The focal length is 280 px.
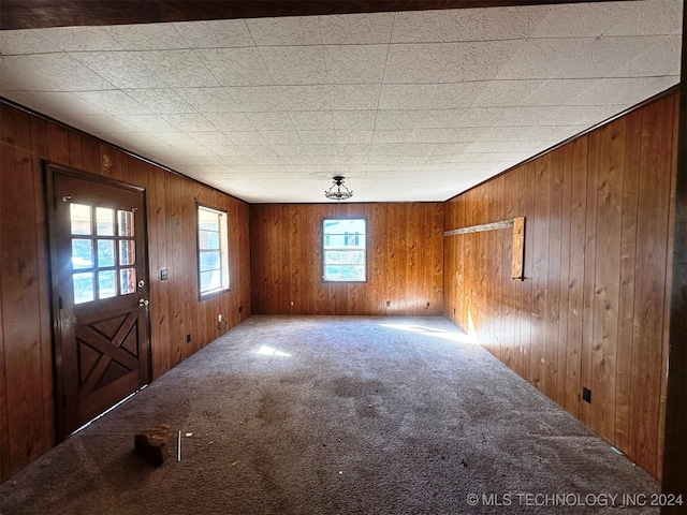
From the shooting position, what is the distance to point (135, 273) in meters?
2.95

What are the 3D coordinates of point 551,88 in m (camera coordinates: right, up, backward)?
(1.25, 1.02, -1.70)

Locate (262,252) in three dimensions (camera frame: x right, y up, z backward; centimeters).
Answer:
(-180, 11, -627)

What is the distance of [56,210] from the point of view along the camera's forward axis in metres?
2.14

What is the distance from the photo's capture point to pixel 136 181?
297 centimetres

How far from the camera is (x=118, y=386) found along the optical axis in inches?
106

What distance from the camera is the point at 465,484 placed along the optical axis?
174cm

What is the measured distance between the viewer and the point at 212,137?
8.14 ft

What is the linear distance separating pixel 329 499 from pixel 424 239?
5.12 metres

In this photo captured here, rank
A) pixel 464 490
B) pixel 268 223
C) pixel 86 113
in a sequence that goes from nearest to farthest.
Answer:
pixel 464 490 < pixel 86 113 < pixel 268 223

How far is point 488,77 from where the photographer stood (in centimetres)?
160

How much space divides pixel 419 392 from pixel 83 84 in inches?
139

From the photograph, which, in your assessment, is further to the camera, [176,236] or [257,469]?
[176,236]

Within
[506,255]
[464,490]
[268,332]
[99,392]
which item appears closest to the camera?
[464,490]

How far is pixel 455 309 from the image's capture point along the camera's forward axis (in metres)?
5.43

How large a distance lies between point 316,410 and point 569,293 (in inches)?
98.3

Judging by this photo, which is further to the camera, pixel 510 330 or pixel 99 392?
pixel 510 330

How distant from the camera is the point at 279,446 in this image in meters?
2.07

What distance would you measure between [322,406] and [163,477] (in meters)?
1.26

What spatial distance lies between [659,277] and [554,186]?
1.25m

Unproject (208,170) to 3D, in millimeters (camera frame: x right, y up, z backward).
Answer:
(-1691, 1098, -3537)

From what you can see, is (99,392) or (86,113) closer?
(86,113)

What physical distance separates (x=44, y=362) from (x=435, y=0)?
3.13m
